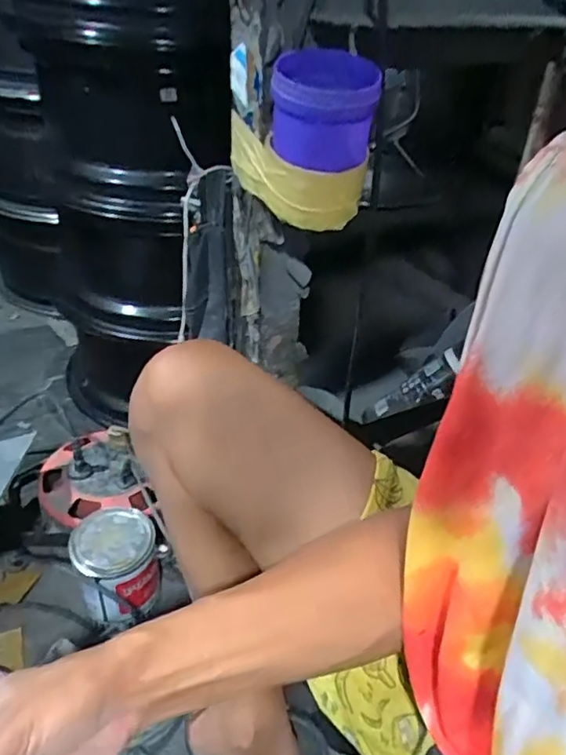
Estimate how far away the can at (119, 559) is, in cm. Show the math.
Opposite edges: (115, 507), (115, 624)
Physical size ≈ 15.3 cm
Apparent size = 624 - 507 = 117 px
Focal length ≈ 580 px
Depth = focal length · physical size / apparent size = 580 · 15.3 / 117 = 75.8 cm
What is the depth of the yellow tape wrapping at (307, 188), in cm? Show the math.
Opposite edges: (230, 157), (360, 199)
Physical size ≈ 11.5 cm
Apparent size = √((360 - 230)² + (199 - 157)²) = 137 px
Depth = focal length · physical size / apparent size = 580 · 11.5 / 137 = 48.7 cm
